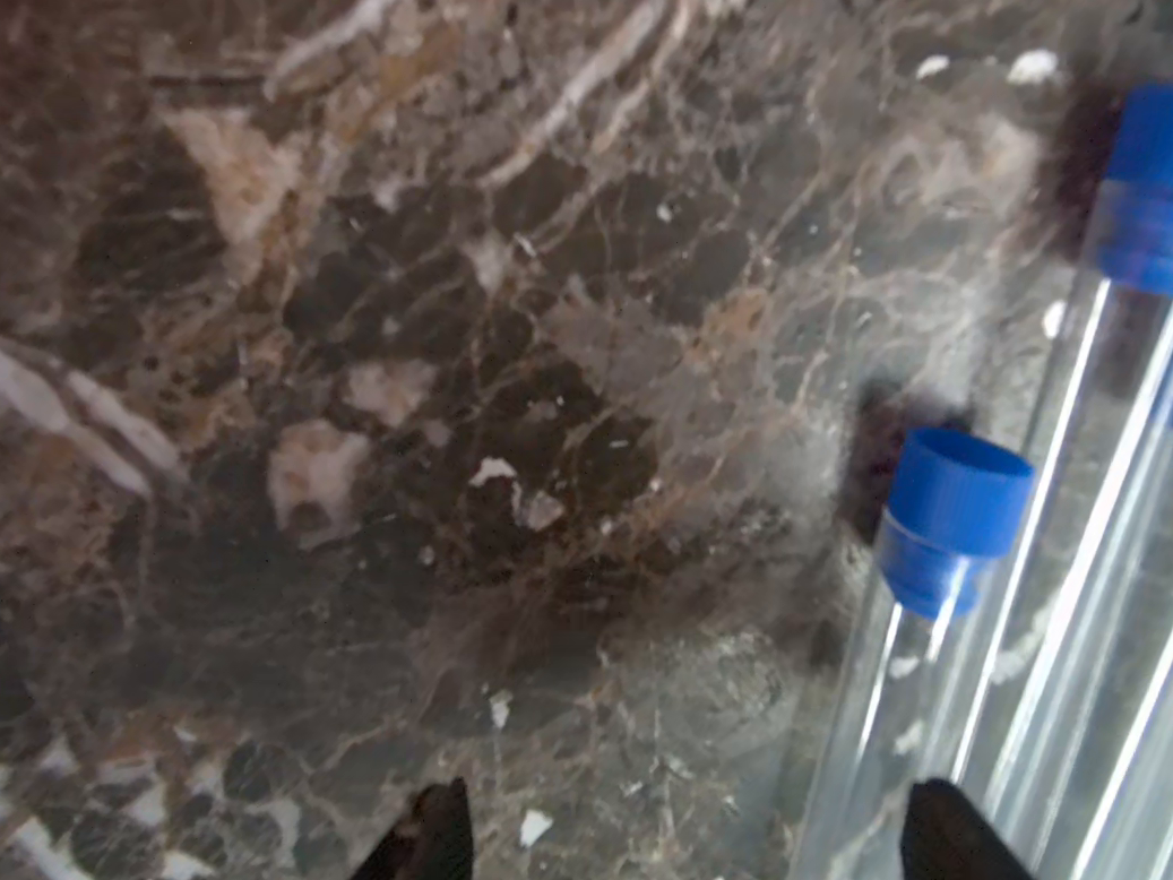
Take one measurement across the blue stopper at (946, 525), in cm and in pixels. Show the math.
Physical span ~ 1.5 cm
Opposite edges: (886, 505), (1010, 546)
Span in pixels = sqrt((1010 - 886)**2 + (546 - 505)**2) = 131 px
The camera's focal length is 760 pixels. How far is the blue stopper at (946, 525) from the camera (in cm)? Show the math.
Distance = focal length * physical span / span in pixels = 760 * 1.5 / 131 = 8.7 cm
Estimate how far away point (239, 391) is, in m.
0.095
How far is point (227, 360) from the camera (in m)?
0.094
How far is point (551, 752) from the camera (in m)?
0.111
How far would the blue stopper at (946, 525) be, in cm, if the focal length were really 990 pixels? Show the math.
Distance = focal length * physical span / span in pixels = 990 * 1.5 / 131 = 11.3 cm
